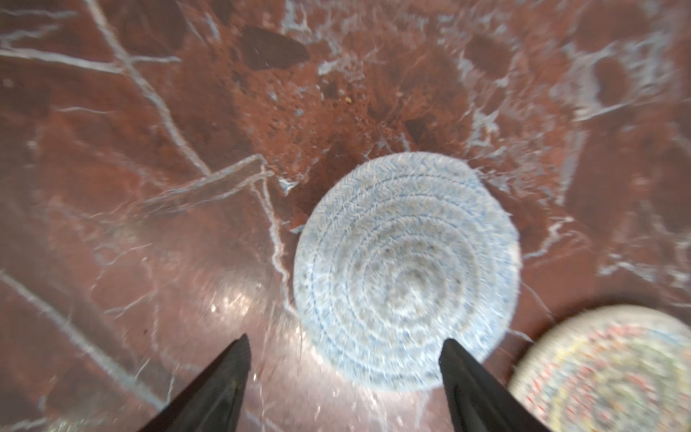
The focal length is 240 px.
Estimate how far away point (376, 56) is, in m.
0.100
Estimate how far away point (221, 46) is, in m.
0.098
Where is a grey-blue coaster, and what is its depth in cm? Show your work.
Location: (406, 273)
Opposite edges: (305, 333), (506, 213)
Size in the image = sqrt((506 - 305)^2 + (333 - 213)^2) = 234 px
True size ≈ 10.5 cm
Depth = focal length * true size / size in the image = 240 * 10.5 / 234 = 10.8 cm
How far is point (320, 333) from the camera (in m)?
0.116
